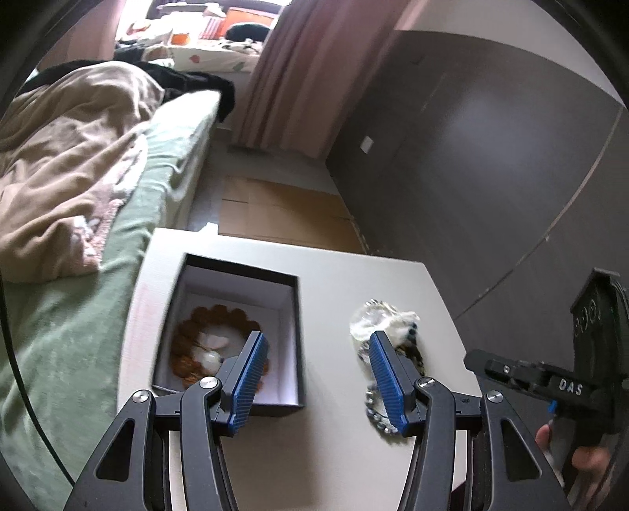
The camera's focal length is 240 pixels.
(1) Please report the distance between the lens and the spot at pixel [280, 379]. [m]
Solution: 0.197
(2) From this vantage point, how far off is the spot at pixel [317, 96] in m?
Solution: 1.189
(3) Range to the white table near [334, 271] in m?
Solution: 0.325
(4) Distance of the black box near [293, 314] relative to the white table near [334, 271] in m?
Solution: 0.139
